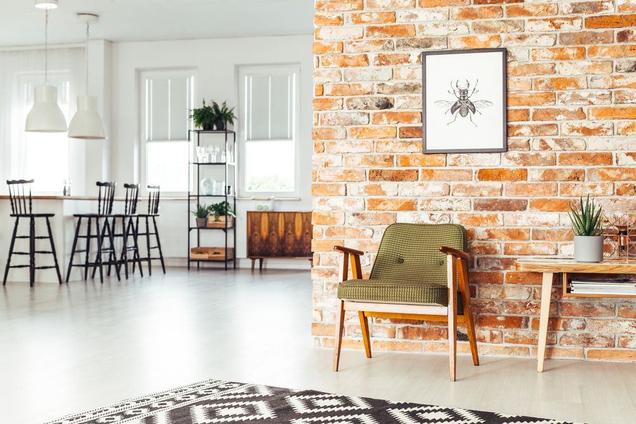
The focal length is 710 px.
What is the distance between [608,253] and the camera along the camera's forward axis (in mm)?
3766

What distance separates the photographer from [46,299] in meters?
6.13

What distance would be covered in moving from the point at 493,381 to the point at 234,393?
47.1 inches

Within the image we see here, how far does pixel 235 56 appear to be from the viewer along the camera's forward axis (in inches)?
376

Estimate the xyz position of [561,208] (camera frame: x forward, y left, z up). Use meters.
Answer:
(3.78, -1.29, 0.02)

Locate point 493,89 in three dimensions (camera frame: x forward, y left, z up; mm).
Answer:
(3869, -957, 664)

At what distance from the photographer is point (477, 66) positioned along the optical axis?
389cm

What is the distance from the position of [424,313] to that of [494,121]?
3.88ft

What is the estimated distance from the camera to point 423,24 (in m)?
3.93

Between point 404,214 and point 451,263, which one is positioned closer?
point 451,263

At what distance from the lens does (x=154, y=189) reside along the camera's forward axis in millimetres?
9758

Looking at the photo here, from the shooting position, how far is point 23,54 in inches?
402

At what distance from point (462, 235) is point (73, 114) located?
25.5ft

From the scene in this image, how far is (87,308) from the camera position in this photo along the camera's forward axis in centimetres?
561

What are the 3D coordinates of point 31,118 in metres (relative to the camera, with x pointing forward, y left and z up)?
(7.86, 3.16, 1.03)

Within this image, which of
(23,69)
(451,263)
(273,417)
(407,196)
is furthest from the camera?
(23,69)

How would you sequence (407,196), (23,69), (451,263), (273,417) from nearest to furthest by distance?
(273,417)
(451,263)
(407,196)
(23,69)

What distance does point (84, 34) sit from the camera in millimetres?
9523

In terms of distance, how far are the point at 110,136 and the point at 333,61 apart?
6587 millimetres

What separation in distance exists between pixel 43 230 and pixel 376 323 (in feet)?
16.2

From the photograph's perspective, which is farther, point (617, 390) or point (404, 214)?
point (404, 214)

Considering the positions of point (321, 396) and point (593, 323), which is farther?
point (593, 323)

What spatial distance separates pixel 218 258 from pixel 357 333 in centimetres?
542
